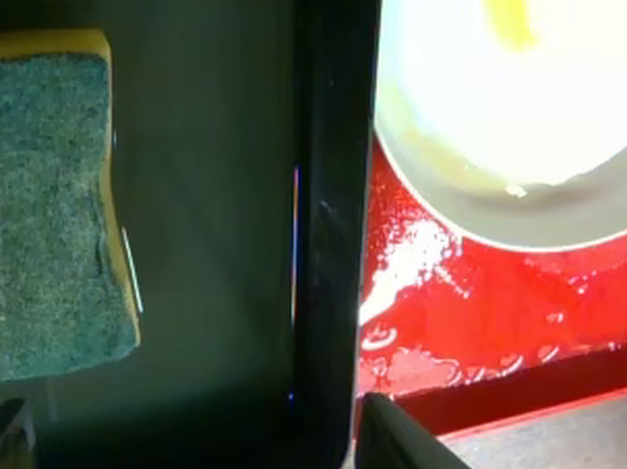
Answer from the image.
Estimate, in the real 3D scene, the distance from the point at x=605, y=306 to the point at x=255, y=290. 16.6 centimetres
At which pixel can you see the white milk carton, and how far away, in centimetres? no white milk carton in view
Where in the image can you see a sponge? x=23, y=215
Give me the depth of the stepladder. not visible
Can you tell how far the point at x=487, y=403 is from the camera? 30.3 centimetres
